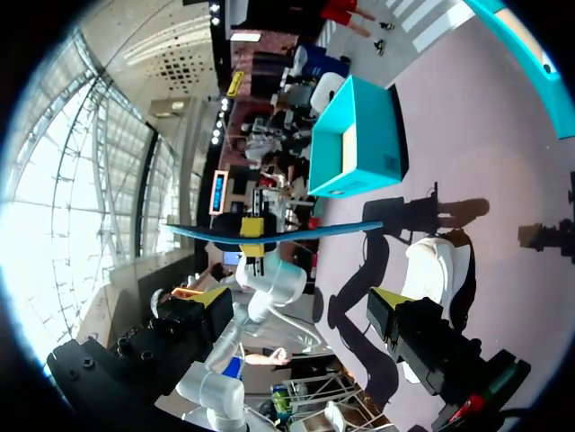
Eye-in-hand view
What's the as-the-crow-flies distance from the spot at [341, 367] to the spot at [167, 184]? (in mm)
6800 millimeters.

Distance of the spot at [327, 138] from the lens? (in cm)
75.5 centimeters.

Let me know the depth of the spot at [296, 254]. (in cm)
269.5 centimeters.

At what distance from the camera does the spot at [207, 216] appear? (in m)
6.746 meters.

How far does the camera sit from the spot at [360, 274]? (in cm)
57.2 centimeters.

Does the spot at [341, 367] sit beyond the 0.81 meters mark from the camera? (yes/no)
Yes.

